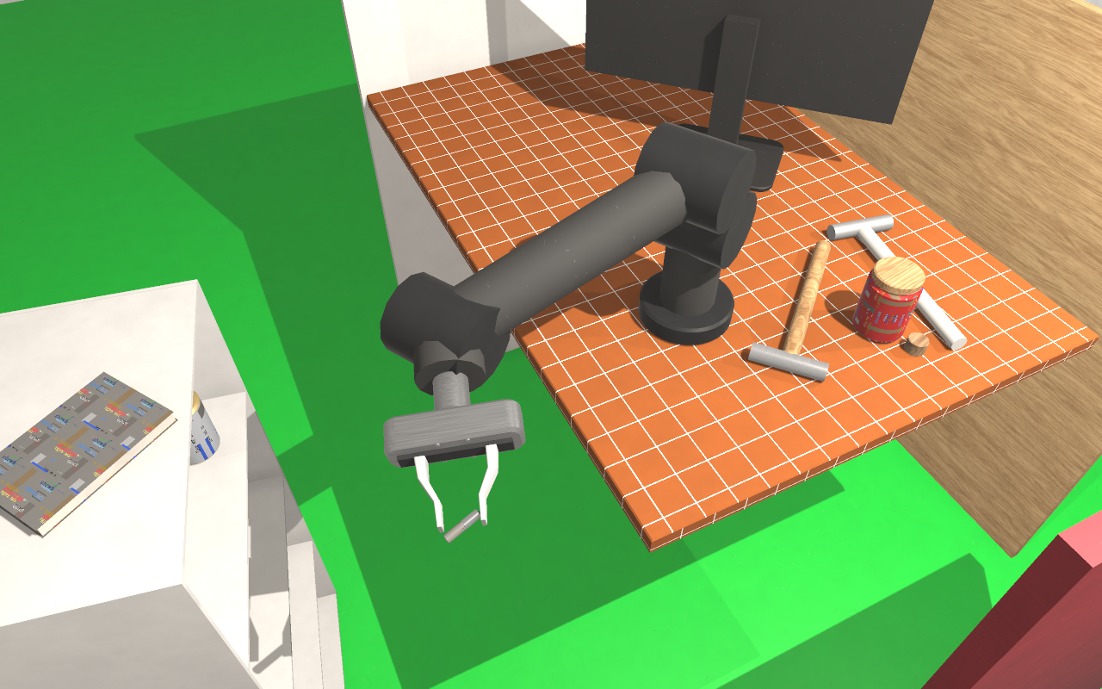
Input: closer one? the jar at <888, 299> / the hammer at <881, 251>
1. the hammer 2. the jar
Output: 2
Input: Let me know the depth of the monitor at <763, 57>.
1. 2.92 meters 2. 1.37 meters
Output: 2
Input: What is the depth value of the point at <758, 241>?
1. 1.36 meters 2. 0.74 meters 3. 0.40 meters
Output: 1
